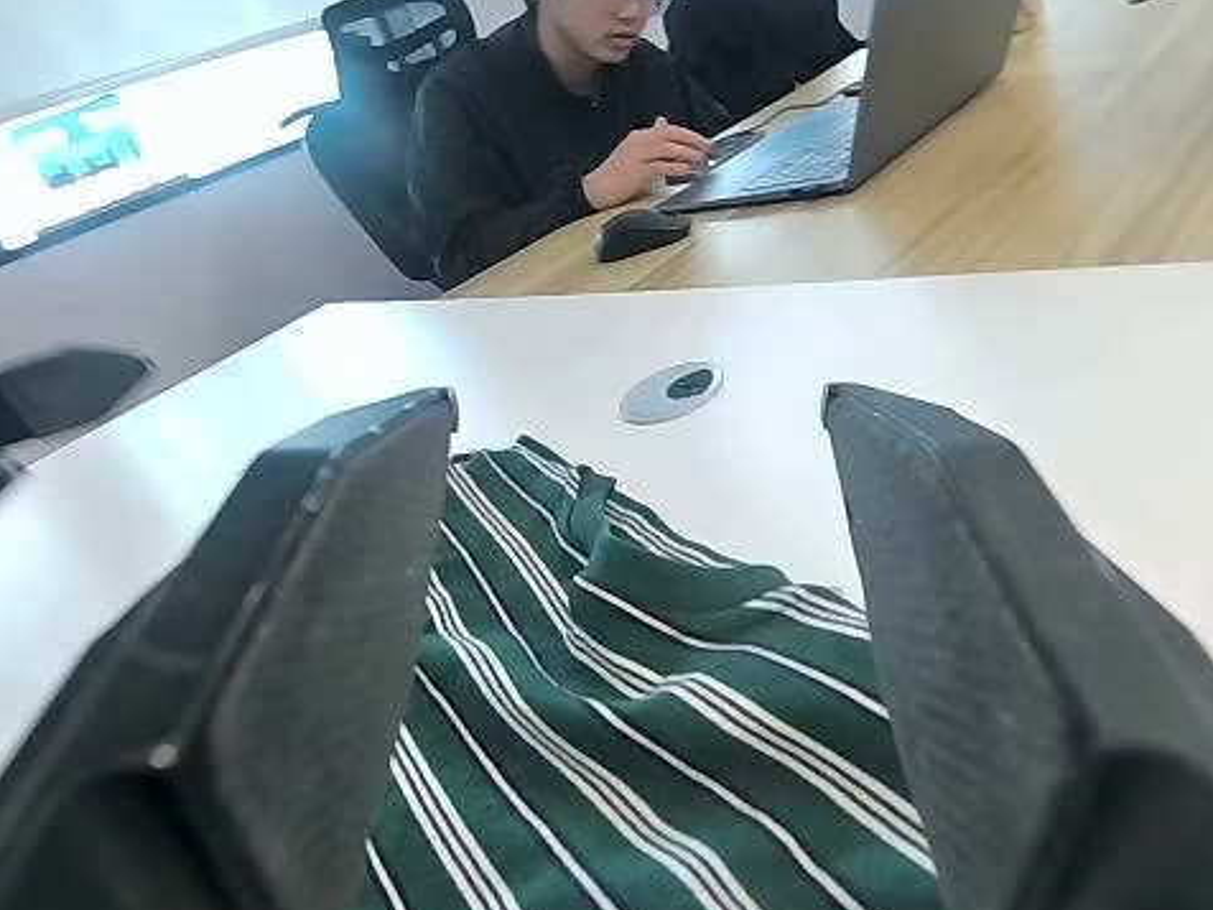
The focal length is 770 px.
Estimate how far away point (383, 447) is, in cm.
7.9
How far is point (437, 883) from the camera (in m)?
0.21
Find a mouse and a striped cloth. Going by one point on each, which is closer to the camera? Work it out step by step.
Mouse: at (640, 230), depth ≈ 73.5 cm
Striped cloth: at (645, 763), depth ≈ 21.7 cm
Depths: 21.7 < 73.5
Closer to the camera: striped cloth
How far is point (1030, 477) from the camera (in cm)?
6.9
